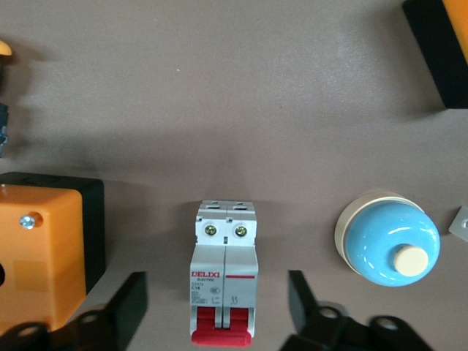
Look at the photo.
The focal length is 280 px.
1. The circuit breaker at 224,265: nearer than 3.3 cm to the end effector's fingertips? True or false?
true
